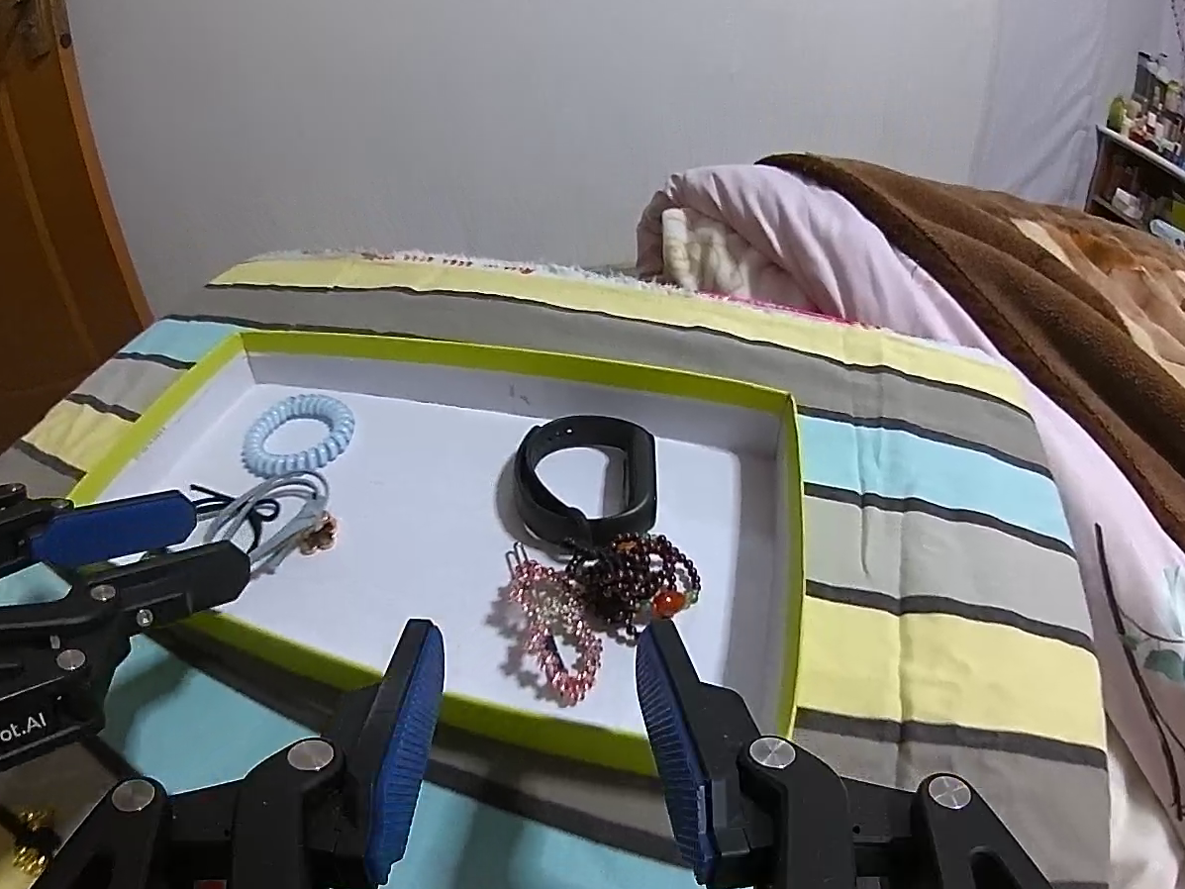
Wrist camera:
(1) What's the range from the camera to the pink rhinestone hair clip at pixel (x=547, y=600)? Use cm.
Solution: It's roughly 19.8 cm from the lens.
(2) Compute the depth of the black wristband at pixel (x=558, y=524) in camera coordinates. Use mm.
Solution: Roughly 210 mm.
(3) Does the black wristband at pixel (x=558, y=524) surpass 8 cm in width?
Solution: no
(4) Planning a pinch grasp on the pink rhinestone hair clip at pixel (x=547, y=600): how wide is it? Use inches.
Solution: Roughly 0.8 in.
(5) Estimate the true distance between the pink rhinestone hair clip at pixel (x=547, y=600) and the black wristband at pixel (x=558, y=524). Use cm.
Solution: Best guess: 2.8 cm.
